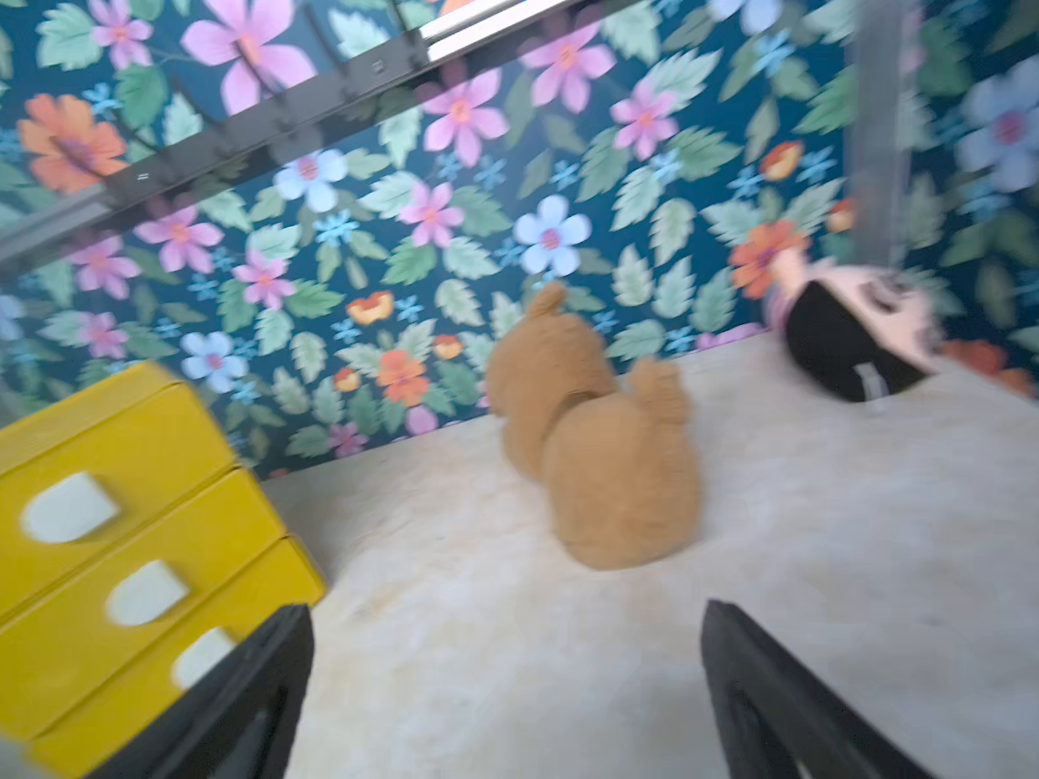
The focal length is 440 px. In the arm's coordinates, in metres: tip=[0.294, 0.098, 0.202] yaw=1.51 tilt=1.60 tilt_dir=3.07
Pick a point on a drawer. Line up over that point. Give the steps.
Drawer: at (22, 677)
Where the gripper would land: below the image
Offset right in the image ≈ -0.334 m
Offset up in the image ≈ 0.103 m
Image right, in the arm's axes = (cos(yaw), sin(yaw)) = (cos(1.51), sin(1.51)) = (0.061, 0.998)
Image up, in the arm's axes = (-sin(yaw), cos(yaw)) = (-0.998, 0.061)
Move = offset right × image right + offset up × image up = -0.334 × (0.061, 0.998) + 0.103 × (-0.998, 0.061) = (-0.123, -0.327) m
Goal = tip + move = (0.294, 0.098) + (-0.123, -0.327) = (0.171, -0.229) m
Length of the move = √((-0.123)² + (-0.327)²) = 0.349 m
Lined up before the move (within 0.02 m)? 0.349 ≥ 0.02, so no
